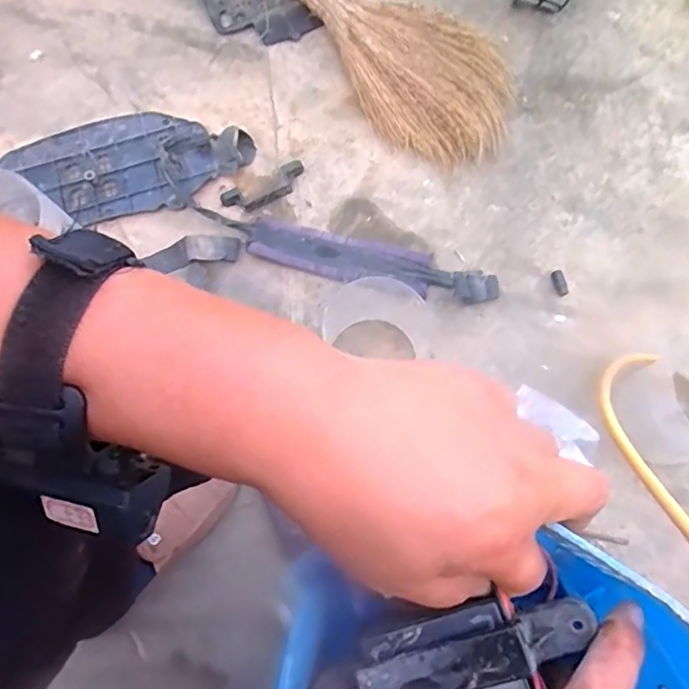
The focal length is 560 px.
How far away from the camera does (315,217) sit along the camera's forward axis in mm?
798

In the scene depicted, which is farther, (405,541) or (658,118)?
(658,118)

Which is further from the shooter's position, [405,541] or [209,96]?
[209,96]

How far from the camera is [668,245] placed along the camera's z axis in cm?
76.6

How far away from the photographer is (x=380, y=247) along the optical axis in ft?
2.516

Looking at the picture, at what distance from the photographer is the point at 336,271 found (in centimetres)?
76.2

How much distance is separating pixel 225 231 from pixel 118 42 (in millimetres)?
395

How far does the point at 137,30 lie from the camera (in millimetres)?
884

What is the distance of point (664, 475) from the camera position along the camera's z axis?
27.04 inches

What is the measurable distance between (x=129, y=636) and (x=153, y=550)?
0.121m

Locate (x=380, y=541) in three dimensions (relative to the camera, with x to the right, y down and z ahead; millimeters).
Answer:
(13, 70, 200)

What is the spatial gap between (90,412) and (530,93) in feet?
2.706

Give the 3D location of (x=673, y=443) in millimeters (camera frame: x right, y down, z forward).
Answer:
(358, 108, 614)

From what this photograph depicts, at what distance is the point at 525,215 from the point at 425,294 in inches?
7.16

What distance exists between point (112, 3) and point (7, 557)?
92.3 cm

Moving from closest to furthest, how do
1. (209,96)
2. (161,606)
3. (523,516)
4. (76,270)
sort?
(76,270) < (523,516) < (161,606) < (209,96)

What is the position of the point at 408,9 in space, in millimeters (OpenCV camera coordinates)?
(93, -487, 820)

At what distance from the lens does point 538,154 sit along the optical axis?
0.801 m

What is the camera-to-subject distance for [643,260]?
2.499 ft

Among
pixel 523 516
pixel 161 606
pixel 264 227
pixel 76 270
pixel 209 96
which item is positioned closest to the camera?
pixel 76 270

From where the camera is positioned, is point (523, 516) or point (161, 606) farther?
point (161, 606)

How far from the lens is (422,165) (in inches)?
31.51

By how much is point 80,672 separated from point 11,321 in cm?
60.8
